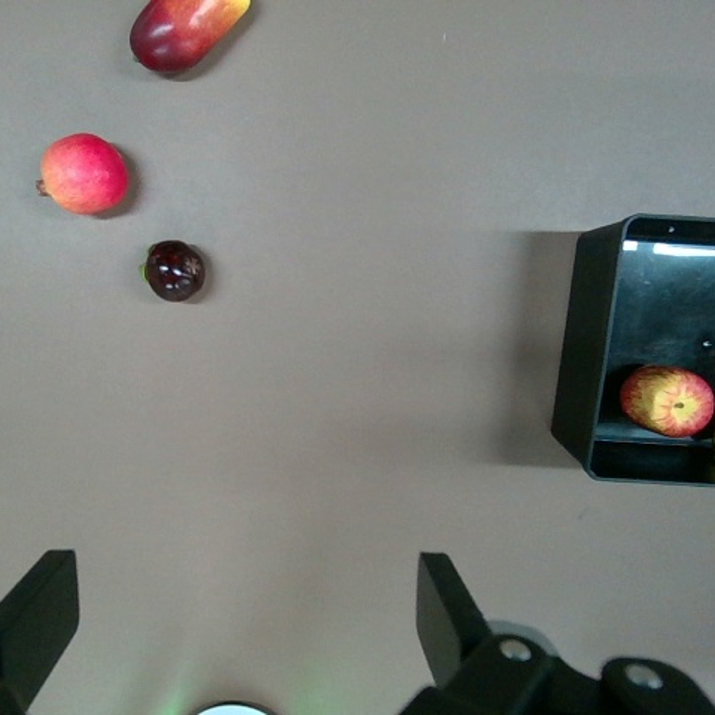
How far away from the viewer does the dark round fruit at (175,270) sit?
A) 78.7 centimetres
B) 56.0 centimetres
B
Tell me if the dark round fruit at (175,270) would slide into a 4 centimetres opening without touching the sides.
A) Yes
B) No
B
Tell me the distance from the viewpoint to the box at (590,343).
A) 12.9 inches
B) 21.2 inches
B
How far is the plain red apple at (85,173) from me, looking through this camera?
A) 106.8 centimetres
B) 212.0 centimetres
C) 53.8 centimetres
C
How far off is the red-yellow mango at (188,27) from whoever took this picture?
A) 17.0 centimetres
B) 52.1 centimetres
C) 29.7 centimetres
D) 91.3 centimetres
B
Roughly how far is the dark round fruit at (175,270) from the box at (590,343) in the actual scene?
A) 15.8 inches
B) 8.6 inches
A
